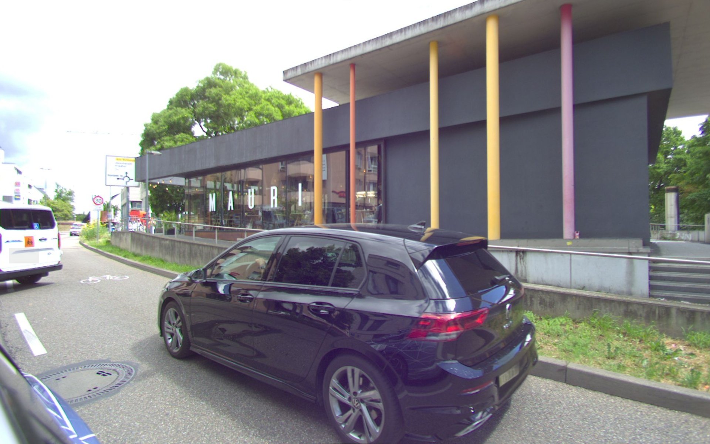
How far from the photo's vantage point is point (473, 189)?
33.5 ft

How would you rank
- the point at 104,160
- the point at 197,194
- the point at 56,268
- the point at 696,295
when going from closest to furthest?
the point at 696,295 → the point at 56,268 → the point at 104,160 → the point at 197,194

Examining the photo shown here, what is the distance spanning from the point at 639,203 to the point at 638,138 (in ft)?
4.44

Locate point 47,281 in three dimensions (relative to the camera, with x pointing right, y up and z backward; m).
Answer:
(-7.72, -1.50, -9.44)

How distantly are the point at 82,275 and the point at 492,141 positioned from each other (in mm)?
12317

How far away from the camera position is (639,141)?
796 cm

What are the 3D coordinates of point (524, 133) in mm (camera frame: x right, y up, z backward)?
(4436, 2170, -9378)

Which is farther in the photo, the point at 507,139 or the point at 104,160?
the point at 104,160

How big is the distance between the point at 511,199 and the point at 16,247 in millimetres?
11516

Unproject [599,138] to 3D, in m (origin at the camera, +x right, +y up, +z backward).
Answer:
(5.75, 1.85, -8.47)

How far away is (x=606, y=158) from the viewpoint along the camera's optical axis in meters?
8.36

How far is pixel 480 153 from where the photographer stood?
33.0ft

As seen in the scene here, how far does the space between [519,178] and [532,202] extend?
26.8 inches

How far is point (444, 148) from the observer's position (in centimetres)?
1072

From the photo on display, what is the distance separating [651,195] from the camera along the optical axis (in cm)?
783

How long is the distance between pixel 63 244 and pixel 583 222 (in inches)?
494

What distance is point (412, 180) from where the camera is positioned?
11356 mm

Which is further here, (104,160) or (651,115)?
(104,160)

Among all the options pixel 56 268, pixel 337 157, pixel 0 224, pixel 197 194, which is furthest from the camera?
pixel 197 194

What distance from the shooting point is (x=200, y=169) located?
17601mm

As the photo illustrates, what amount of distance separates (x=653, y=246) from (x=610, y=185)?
1939mm

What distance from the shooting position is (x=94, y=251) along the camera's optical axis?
62.3 feet

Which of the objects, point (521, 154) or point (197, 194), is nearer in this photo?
point (521, 154)
